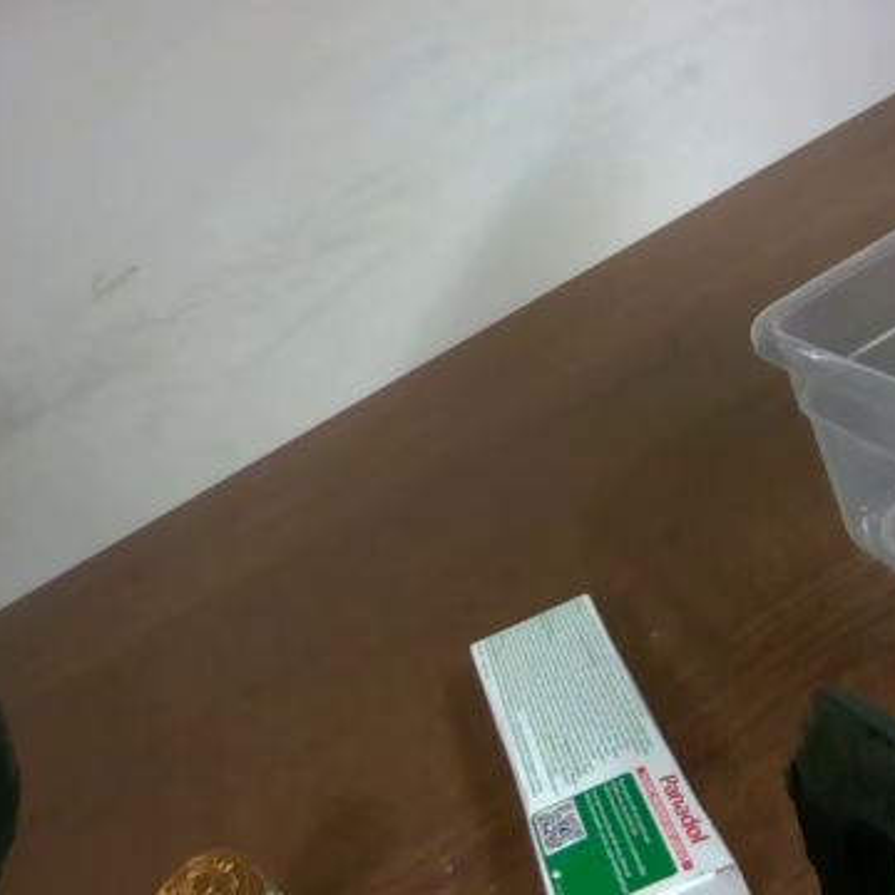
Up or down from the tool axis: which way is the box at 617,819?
down
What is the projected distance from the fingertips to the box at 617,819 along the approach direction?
9.1 centimetres
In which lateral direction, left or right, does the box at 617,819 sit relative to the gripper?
right
